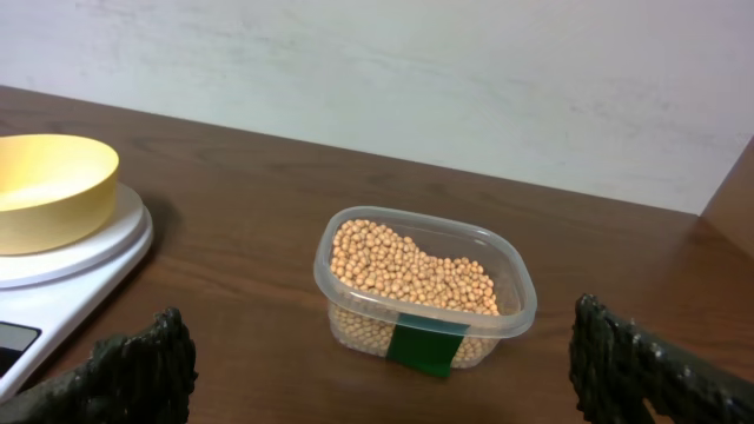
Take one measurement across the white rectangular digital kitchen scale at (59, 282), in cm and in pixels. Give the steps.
True span ≈ 6.0 cm
Edge pixels: (22, 254), (87, 315)
Span in pixels = √((87 - 22)² + (315 - 254)²) = 89 px
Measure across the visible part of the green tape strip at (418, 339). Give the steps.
True span ≈ 4.6 cm
Edge pixels: (394, 331), (455, 352)
Span in pixels = √((455 - 394)² + (352 - 331)²) = 65 px
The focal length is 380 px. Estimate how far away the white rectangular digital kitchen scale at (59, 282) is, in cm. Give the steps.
Depth = focal length · true span / span in pixels = 380 · 6.0 / 89 = 25.6 cm
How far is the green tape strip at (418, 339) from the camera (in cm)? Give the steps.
Depth = focal length · true span / span in pixels = 380 · 4.6 / 65 = 26.9 cm
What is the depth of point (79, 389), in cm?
6.5
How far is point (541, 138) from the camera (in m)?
0.598
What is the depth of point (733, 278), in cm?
47.2
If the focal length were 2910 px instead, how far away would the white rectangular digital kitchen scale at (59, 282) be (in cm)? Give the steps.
Depth = focal length · true span / span in pixels = 2910 · 6.0 / 89 = 196.2 cm
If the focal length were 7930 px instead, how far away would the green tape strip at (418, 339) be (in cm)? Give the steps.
Depth = focal length · true span / span in pixels = 7930 · 4.6 / 65 = 561.2 cm
